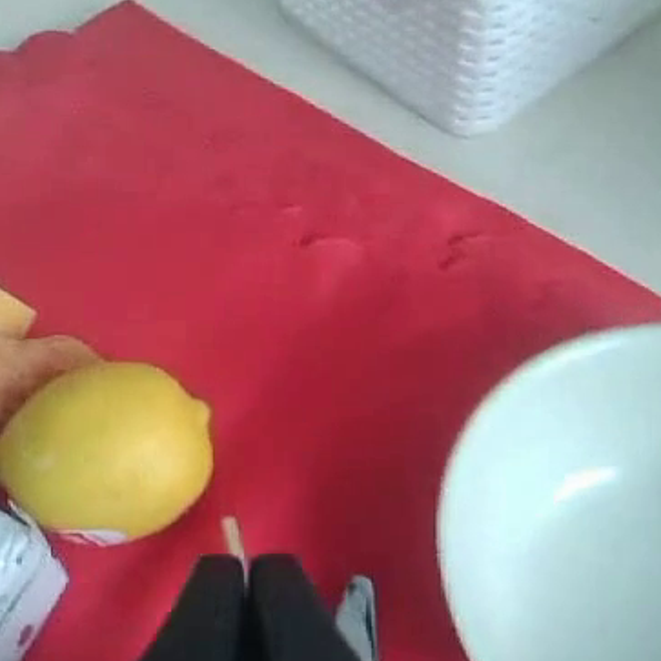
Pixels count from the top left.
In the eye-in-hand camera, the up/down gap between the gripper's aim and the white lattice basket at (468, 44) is 69 mm up.
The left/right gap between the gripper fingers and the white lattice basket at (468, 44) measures 83 mm right.
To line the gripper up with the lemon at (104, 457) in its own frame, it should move 36 mm left and 39 mm down.
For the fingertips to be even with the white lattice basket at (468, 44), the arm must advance 234 mm.
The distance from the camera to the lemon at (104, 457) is 252 mm.
